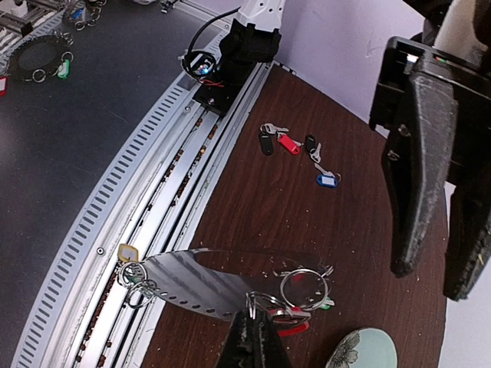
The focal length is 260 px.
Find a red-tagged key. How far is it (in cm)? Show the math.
Pixel: (285, 141)
Edge pixels: (279, 134), (298, 153)
Span in the image = √((298 - 279)² + (153 - 134)²) = 27 px
Actual span ≈ 5.2 cm
Depth = focal length · actual span / span in the image = 260 · 5.2 / 27 = 50.1 cm
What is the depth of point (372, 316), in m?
0.42
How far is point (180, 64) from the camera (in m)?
0.47
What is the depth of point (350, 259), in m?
0.45
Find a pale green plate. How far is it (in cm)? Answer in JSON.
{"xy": [367, 348], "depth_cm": 37.8}
